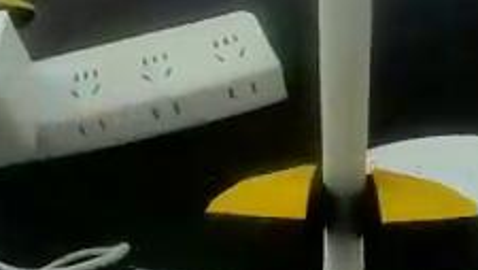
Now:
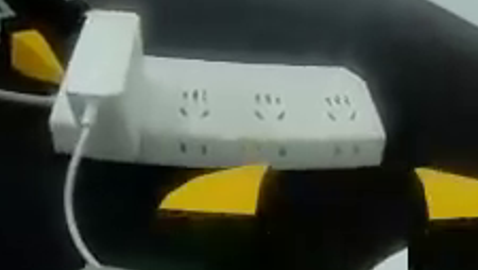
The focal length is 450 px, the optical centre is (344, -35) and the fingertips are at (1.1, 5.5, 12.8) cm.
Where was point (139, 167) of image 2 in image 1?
[54, 162]
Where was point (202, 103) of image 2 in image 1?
[93, 81]
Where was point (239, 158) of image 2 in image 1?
[137, 125]
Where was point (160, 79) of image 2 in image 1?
[52, 72]
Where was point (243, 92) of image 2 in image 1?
[130, 60]
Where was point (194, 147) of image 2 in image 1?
[91, 126]
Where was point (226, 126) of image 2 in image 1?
[116, 96]
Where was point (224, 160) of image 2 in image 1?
[123, 131]
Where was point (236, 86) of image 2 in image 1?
[124, 57]
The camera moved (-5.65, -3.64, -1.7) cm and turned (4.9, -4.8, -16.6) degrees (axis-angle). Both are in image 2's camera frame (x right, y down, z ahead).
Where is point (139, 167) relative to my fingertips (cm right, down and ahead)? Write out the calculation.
In image 1: (54, 162)
Lens distortion: too large to triangulate
Depth by eye ≈ 21.2 cm
Right of the camera ≈ -11.4 cm
Down from the camera ≈ 11.2 cm
Offset = (right, down, depth) - fingertips = (-11.4, 11.2, 21.2) - (1.1, 5.5, 12.8) = (-12.5, 5.7, 8.4) cm
Would closing now pinch that exact spot? no
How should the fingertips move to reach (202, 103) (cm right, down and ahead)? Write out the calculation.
In image 1: (93, 81)
Lens distortion: too large to triangulate
Depth by eye ≈ 24.2 cm
Right of the camera ≈ -8.2 cm
Down from the camera ≈ 8.0 cm
Offset = (right, down, depth) - fingertips = (-8.2, 8.0, 24.2) - (1.1, 5.5, 12.8) = (-9.3, 2.5, 11.4) cm
Would closing now pinch that exact spot? no
